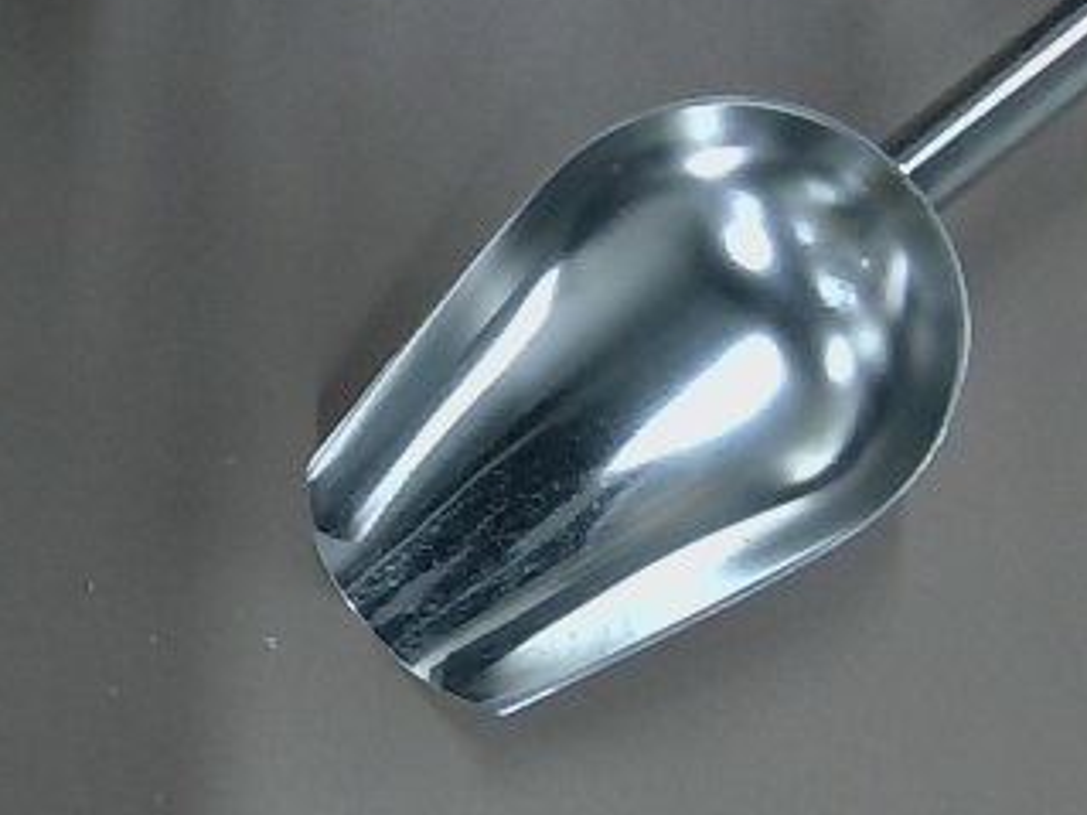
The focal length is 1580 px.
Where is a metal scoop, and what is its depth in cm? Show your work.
Position in the image: (693, 369)
Endpoints: (692, 104), (959, 372)
Size in pixels = sqrt((959 - 692)**2 + (372 - 104)**2) = 378 px
Real size ~ 7.8 cm
Depth = focal length * real size / size in pixels = 1580 * 7.8 / 378 = 32.6 cm
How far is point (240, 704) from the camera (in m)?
0.366
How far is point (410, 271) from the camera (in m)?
0.368
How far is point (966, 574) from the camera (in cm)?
36.0
